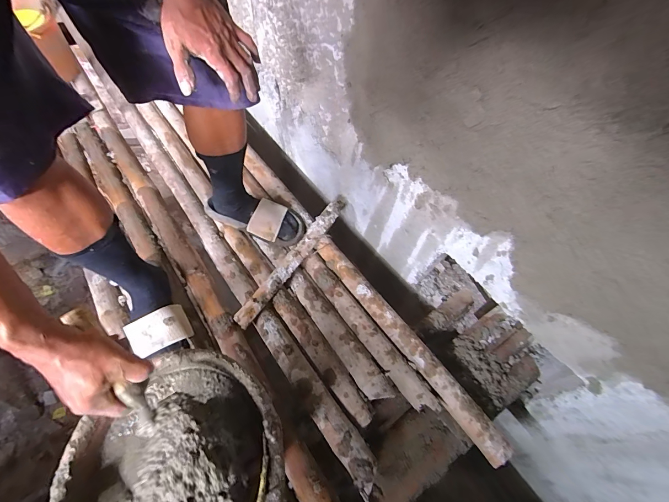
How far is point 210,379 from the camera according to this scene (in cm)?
45.9

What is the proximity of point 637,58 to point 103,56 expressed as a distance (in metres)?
0.666

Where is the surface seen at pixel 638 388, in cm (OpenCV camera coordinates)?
(44.1, 19.9, 45.4)

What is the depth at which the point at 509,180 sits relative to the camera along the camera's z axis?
462mm

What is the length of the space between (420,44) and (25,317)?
1.933 ft

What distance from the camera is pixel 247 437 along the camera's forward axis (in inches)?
15.47

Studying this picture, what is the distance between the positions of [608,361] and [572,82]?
0.408 metres

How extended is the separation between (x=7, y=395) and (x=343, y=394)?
7.560 ft

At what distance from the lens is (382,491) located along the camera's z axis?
0.576 metres

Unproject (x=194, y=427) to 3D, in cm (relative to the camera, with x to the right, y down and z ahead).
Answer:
(-15.6, 19.7, 34.9)

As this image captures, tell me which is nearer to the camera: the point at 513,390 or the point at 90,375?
the point at 90,375

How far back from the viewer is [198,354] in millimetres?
444

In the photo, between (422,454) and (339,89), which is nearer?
(422,454)

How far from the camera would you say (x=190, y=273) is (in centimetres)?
72.6

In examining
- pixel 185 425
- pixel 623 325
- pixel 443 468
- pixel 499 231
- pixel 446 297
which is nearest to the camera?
pixel 185 425

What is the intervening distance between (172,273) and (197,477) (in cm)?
51.1

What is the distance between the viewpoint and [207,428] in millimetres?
358

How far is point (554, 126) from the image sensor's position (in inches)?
14.62

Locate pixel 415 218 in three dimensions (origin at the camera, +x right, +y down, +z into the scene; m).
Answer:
(0.180, -0.072, 0.700)

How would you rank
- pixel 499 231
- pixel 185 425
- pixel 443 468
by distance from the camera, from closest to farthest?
pixel 185 425, pixel 499 231, pixel 443 468

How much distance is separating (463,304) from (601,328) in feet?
1.099

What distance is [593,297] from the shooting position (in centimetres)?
44.0

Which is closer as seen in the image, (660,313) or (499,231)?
(660,313)
